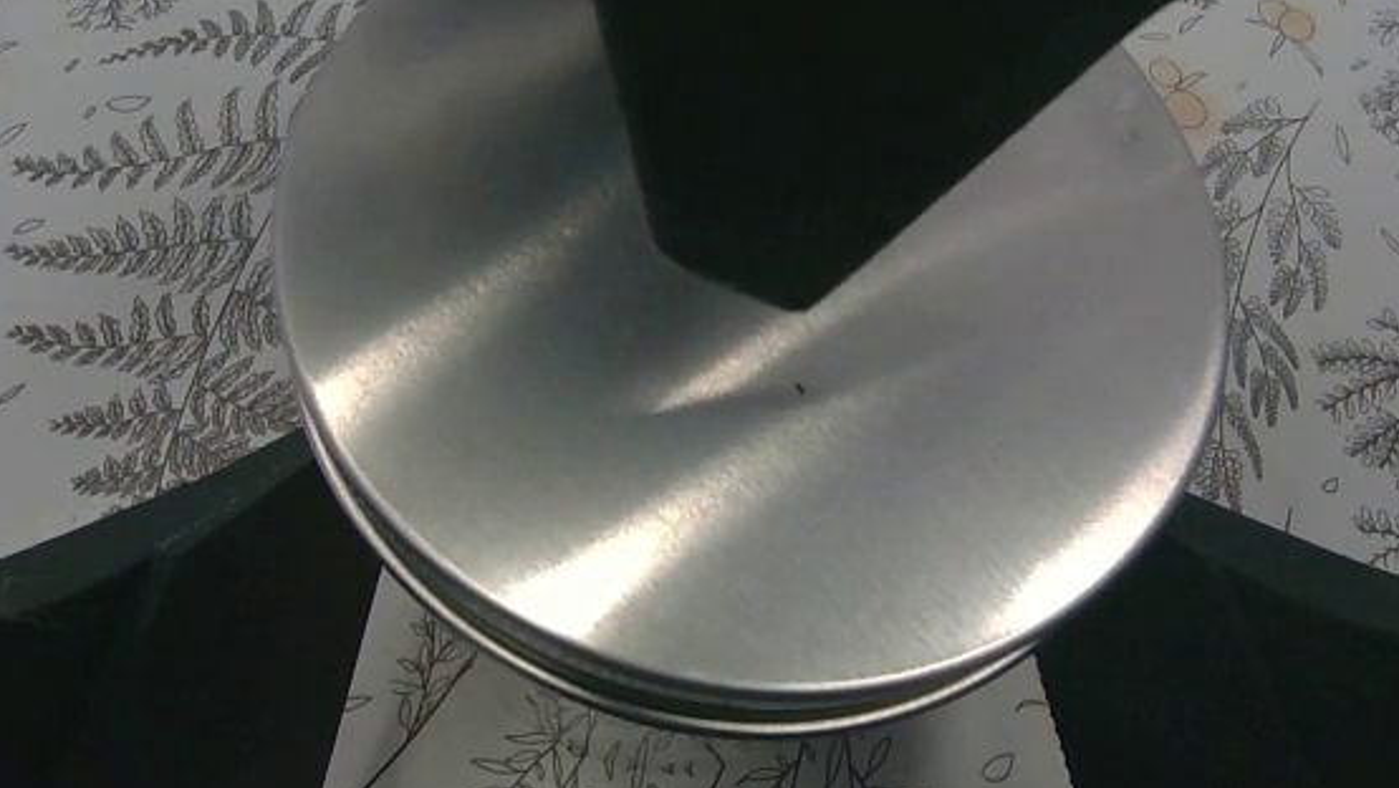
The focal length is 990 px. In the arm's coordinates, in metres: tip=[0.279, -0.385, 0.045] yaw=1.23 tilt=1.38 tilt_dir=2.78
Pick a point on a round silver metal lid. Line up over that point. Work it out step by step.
Round silver metal lid: at (710, 508)
Spot straight below the gripper: (671, 488)
Gap right in the picture ≈ -0.006 m (measured in the arm's xy plane; from this camera angle, the point appears right of the landing spot)
Gap up in the picture ≈ -0.034 m
Picture right, in the arm's axes = (cos(yaw), sin(yaw)) = (cos(1.23), sin(1.23)) = (0.334, 0.942)
Picture up, in the arm's axes = (-sin(yaw), cos(yaw)) = (-0.942, 0.334)
Move = gap right · picture right + gap up · picture up = -0.006 · (0.334, 0.942) + (-0.034) · (-0.942, 0.334) = (0.030, -0.017) m
Goal = tip + move = (0.279, -0.385) + (0.030, -0.017) = (0.309, -0.402) m
Distance to move = √(0.030² + (-0.017)²) = 0.034 m
Lined up before the move (within 0.02 m)? 0.034 ≥ 0.02, so no
